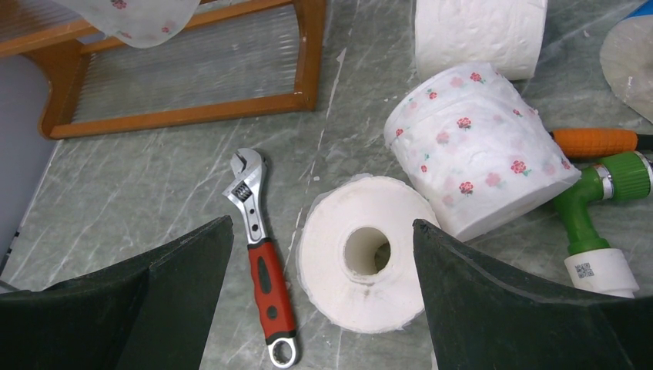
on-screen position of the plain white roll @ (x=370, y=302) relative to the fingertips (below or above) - below
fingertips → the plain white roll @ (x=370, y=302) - 4.4 inches
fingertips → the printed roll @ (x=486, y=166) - 5.6 inches
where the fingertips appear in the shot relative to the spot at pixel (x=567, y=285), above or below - above
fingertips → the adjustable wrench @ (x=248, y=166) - 11.1 inches
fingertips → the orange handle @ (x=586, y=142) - 10.5 inches
